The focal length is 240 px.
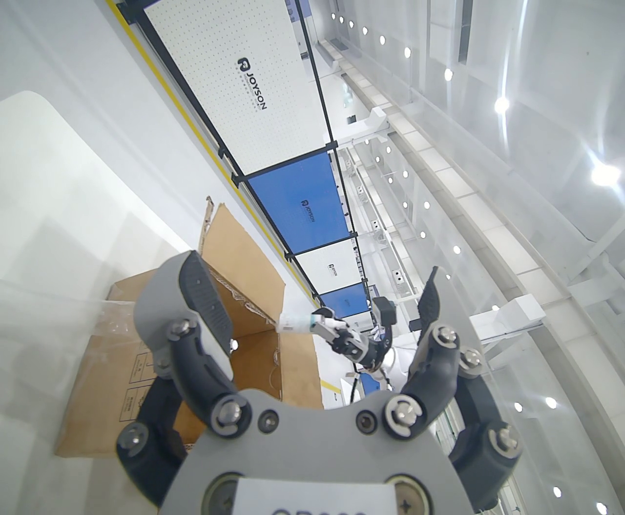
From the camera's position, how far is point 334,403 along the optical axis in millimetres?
3391

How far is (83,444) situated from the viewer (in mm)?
223

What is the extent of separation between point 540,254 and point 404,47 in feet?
18.049

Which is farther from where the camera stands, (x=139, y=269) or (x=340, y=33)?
(x=340, y=33)

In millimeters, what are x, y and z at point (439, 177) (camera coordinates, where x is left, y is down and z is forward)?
(-2863, -1874, 5384)

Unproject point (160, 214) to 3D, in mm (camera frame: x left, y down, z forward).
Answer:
(916, -255, 1333)

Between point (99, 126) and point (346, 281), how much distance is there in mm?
3660

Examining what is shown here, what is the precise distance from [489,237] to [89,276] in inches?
220.53

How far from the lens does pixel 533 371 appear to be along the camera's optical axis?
406.8cm

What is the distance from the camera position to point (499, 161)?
423.9 cm

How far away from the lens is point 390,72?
245.14 inches

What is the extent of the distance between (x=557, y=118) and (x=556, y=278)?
2560 mm

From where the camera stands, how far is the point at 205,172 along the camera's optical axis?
6.387ft

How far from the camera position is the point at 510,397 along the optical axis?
4780 mm

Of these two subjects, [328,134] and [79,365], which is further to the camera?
[328,134]

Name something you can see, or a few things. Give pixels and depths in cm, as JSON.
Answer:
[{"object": "box", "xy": [254, 272], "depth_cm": 49.0}]

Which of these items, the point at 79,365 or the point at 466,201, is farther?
the point at 466,201

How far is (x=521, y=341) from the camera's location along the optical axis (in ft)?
13.996
